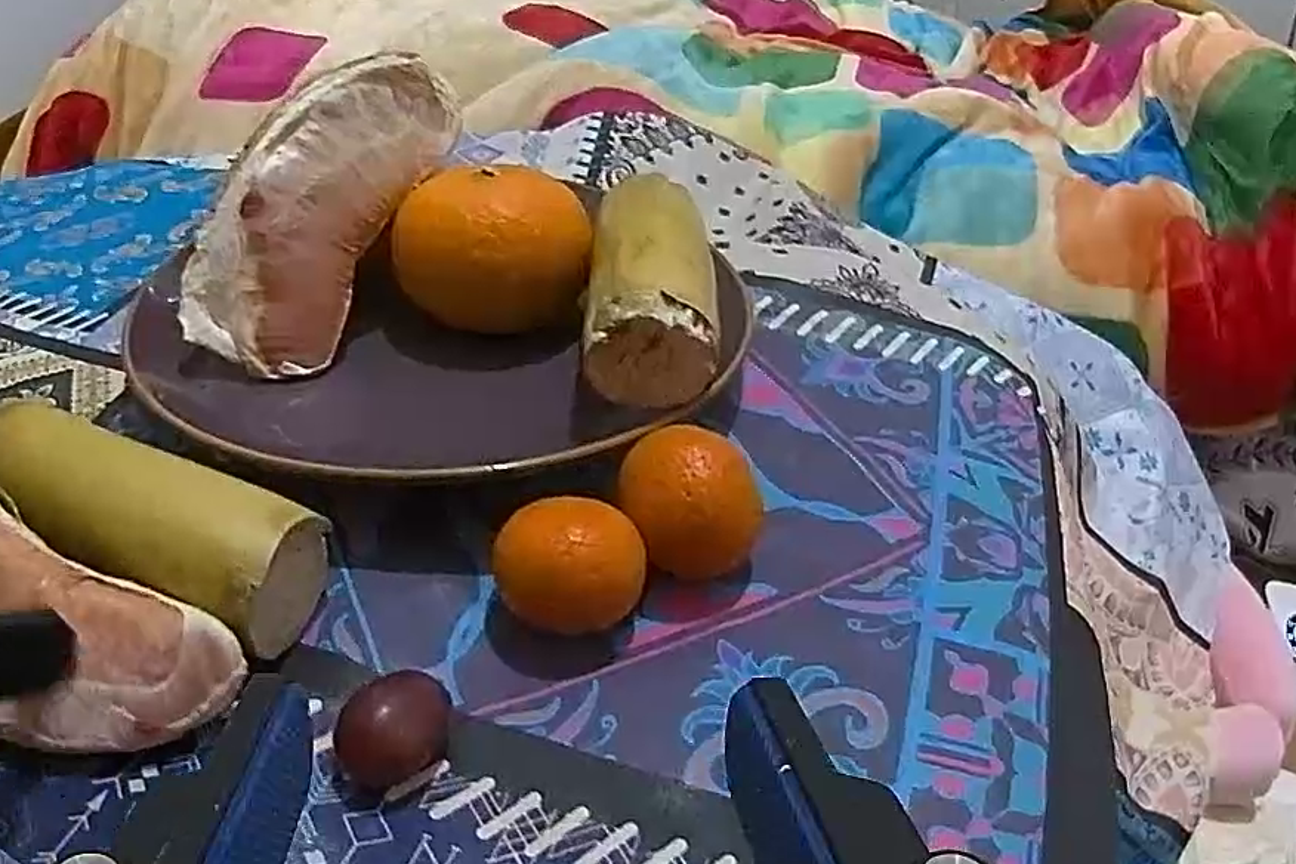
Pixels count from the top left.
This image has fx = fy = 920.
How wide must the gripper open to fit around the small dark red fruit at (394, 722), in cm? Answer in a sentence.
The breadth of the small dark red fruit at (394, 722) is about 2.5 cm.

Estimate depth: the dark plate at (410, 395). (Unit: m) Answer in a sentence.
Measured from the camera, the dark plate at (410, 395) is 0.260 m away.

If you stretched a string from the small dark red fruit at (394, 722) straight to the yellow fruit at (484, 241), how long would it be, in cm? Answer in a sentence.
Measured in 3D, the distance from the small dark red fruit at (394, 722) to the yellow fruit at (484, 241) is 14.5 cm.

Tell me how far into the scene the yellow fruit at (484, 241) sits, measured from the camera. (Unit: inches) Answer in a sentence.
The estimated depth of the yellow fruit at (484, 241) from the camera is 10.1 in.

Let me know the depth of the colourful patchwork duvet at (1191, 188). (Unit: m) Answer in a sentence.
The z-distance from the camera to the colourful patchwork duvet at (1191, 188) is 0.490 m.

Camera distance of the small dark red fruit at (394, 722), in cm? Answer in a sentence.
Relative to the camera, the small dark red fruit at (394, 722) sits at a depth of 16.9 cm.

